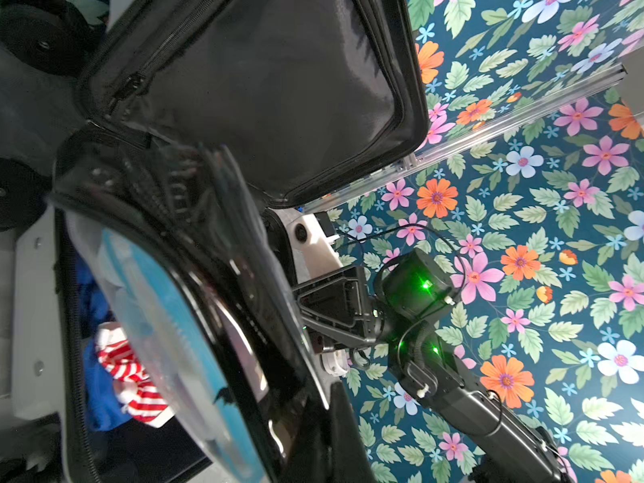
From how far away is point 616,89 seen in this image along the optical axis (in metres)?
0.69

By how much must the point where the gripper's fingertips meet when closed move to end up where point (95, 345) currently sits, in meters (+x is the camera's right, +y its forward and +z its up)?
(-0.190, 0.138, -0.029)

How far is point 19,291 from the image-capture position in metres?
0.24

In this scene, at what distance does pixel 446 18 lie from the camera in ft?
1.46

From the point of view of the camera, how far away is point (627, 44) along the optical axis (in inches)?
23.89

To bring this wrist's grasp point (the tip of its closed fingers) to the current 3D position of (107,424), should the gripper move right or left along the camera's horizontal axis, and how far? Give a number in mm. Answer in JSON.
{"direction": "left", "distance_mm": 184}

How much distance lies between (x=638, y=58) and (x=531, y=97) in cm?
27.7

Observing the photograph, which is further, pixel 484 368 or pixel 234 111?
pixel 484 368

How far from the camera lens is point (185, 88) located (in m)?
0.30

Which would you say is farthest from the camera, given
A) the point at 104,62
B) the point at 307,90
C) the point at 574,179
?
the point at 574,179

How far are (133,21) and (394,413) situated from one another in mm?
940

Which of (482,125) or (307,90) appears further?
(482,125)

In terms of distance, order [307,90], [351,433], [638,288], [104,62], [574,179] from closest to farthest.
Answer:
[351,433] < [104,62] < [307,90] < [638,288] < [574,179]

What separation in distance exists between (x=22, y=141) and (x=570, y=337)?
1072 mm

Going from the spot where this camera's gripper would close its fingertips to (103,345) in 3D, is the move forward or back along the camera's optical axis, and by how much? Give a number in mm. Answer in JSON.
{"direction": "forward", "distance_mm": 139}

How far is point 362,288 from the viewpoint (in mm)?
237

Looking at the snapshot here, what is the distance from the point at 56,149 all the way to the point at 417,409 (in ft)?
3.04

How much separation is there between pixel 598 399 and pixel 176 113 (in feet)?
3.32

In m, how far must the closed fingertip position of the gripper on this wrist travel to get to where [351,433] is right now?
0.03

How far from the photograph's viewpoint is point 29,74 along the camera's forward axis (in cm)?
34.7

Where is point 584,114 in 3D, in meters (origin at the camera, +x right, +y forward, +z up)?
(0.722, 0.713, 0.325)

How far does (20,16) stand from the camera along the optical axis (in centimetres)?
24.6

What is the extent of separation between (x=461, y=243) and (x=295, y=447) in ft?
2.76

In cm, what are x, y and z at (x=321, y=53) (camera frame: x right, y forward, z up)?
(0.0, 30.5, 19.8)

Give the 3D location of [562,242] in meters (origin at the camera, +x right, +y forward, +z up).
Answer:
(0.643, 0.690, -0.002)

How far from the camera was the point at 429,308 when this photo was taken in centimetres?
29.4

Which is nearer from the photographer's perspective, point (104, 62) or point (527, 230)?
point (104, 62)
